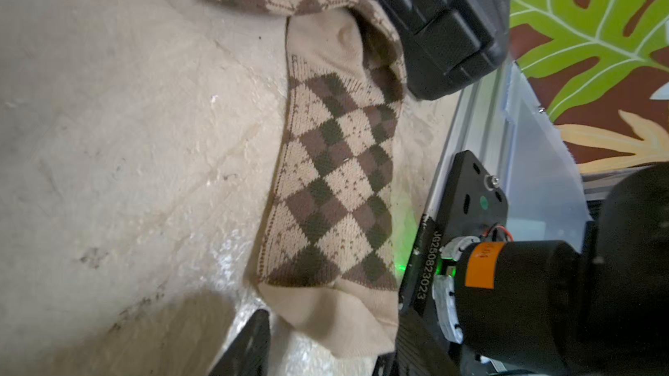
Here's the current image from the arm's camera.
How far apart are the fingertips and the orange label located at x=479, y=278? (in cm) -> Approximately 9.2 centimeters.
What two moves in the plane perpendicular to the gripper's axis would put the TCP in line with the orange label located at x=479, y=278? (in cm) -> Right 7.5 centimeters; down 2.7 centimeters.
